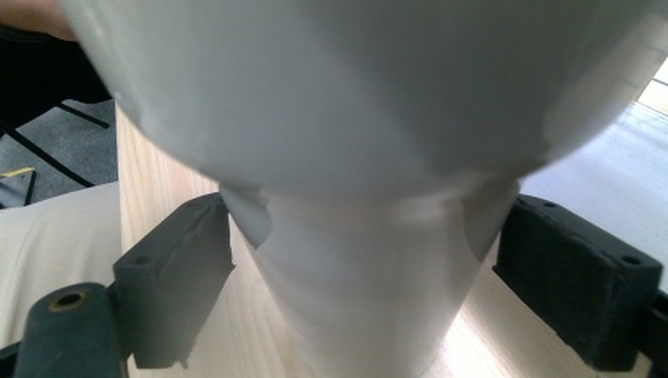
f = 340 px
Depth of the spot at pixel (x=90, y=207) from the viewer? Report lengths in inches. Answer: That's 13.5 inches.
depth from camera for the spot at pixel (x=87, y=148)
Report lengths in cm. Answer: The depth is 141.5 centimeters.
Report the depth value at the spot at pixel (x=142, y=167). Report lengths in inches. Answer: Around 10.6 inches.
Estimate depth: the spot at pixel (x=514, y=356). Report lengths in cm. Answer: Somewhere near 15.6 centimeters.
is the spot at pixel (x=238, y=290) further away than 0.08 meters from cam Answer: yes
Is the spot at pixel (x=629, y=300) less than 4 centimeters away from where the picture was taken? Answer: no
